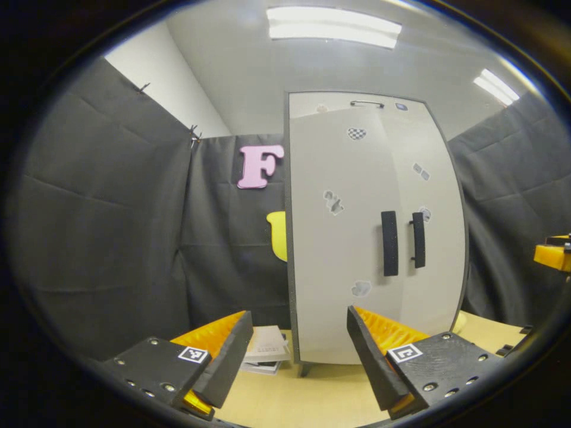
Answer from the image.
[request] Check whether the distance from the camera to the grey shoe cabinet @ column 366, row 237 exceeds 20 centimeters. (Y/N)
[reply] Y
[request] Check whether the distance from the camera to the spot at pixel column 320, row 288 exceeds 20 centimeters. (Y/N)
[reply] Y
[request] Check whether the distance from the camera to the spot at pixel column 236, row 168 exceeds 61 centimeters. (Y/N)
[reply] Y
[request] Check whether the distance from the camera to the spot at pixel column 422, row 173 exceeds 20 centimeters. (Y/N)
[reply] Y
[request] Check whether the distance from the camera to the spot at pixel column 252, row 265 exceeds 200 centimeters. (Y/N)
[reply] N
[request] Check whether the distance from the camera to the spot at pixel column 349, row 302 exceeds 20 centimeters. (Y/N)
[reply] Y
